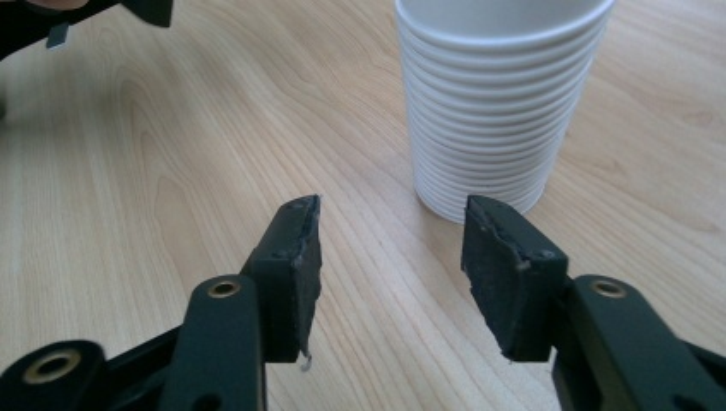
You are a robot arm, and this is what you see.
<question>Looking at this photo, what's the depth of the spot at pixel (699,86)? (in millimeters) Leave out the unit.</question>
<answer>218</answer>
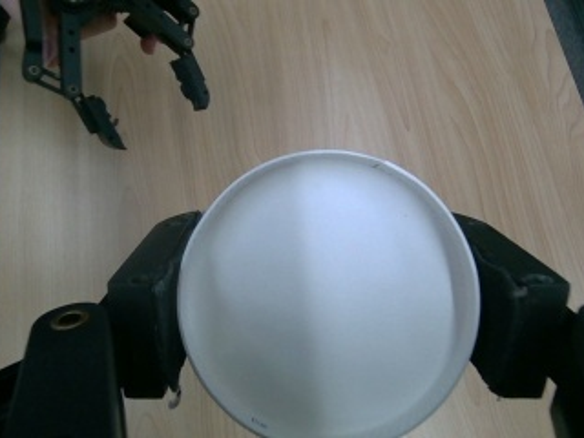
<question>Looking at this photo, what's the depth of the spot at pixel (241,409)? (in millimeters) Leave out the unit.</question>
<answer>74</answer>
